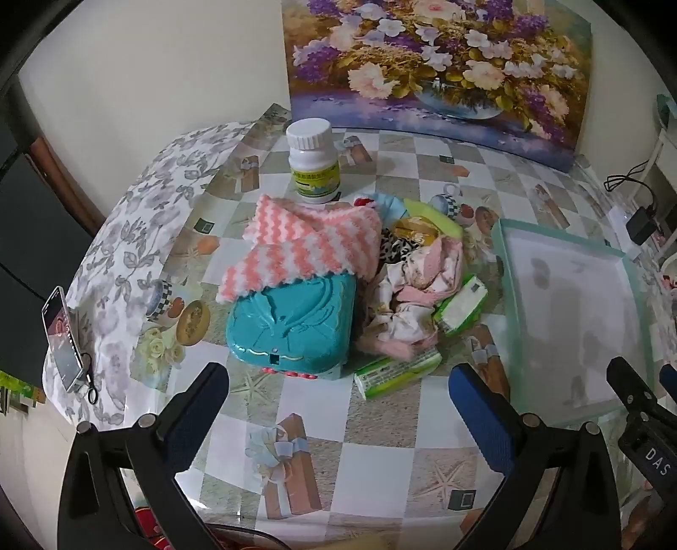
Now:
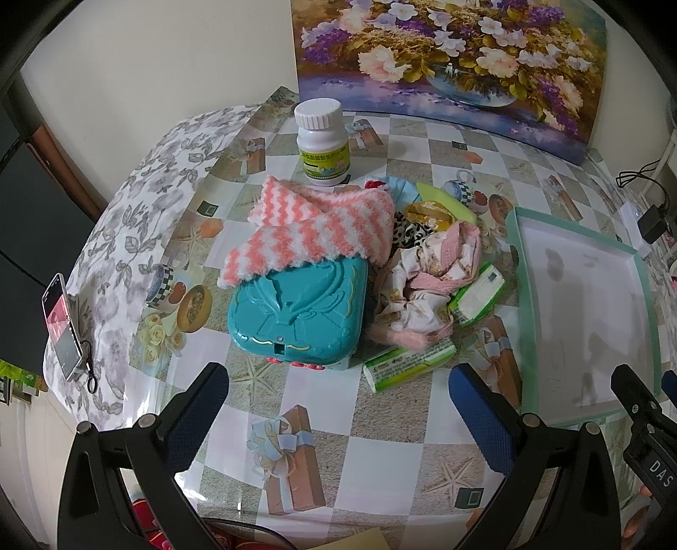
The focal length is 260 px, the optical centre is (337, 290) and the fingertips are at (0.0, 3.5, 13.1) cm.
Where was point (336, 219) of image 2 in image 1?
[325, 238]
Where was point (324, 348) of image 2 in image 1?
[316, 358]
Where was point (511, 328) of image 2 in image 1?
[499, 335]
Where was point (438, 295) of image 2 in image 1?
[422, 307]
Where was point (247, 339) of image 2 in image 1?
[244, 351]
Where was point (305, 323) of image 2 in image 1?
[298, 336]
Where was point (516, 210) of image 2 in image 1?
[502, 221]
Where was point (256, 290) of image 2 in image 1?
[252, 306]
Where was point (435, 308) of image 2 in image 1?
[419, 319]
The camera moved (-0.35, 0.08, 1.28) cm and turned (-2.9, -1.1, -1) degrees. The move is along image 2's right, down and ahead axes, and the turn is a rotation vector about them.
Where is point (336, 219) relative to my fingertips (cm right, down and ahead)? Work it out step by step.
In image 1: (325, 238)
Lens distortion: small
Without the rotation = (325, 238) rotated by (2.9, 1.1, 1) degrees = (331, 224)
Parallax in x = 331 − 336 = -5 px, too small to triangulate
Depth by eye ≈ 16.9 cm
Right of the camera ≈ 0.0 cm
Down from the camera ≈ -4.8 cm
Offset = (right, down, depth) − fingertips = (0.0, -4.8, 16.9) − (0.0, 3.5, 13.1) = (0.0, -8.3, 3.8) cm
Between the fingers? no
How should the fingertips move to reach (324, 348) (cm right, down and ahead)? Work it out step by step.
In image 1: (316, 358)
Lens distortion: small
Without the rotation = (316, 358) rotated by (2.9, 1.1, 1) degrees = (320, 344)
Parallax in x = 320 − 324 = -4 px, too small to triangulate
Depth by eye ≈ 13.8 cm
Right of the camera = (x − centre x) × depth ÷ focal length = (324 − 337) × 13.8 ÷ 260 = -0.7 cm
Down from the camera = (y − centre y) × depth ÷ focal length = (348 − 290) × 13.8 ÷ 260 = 3.1 cm
Offset = (right, down, depth) − fingertips = (-0.7, 3.1, 13.8) − (0.0, 3.5, 13.1) = (-0.7, -0.4, 0.7) cm
Between the fingers? maybe
